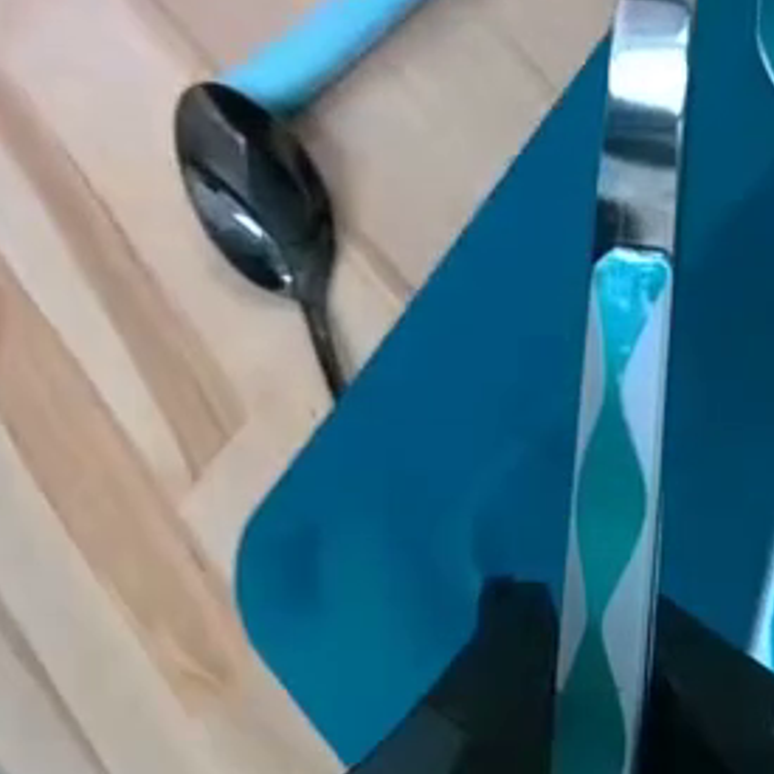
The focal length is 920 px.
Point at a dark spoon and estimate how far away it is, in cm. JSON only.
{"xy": [257, 195], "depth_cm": 21.7}
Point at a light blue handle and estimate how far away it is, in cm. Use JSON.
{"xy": [308, 57], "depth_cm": 22.1}
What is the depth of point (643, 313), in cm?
7.6
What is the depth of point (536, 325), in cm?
17.3
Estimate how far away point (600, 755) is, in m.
0.074
